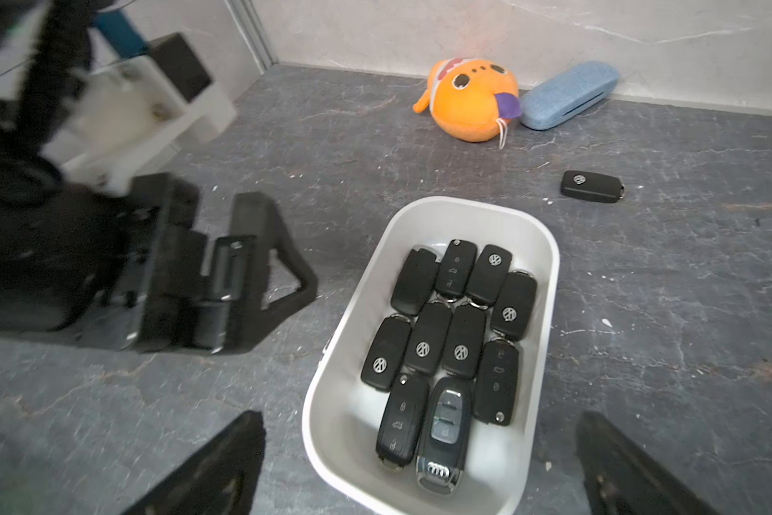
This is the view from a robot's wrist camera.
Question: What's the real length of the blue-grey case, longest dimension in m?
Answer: 0.157 meters

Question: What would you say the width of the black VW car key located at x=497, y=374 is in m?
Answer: 0.034 meters

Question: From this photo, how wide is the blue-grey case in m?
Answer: 0.059 meters

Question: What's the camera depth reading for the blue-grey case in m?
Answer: 0.447 meters

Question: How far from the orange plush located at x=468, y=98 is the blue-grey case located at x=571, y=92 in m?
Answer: 0.158 meters

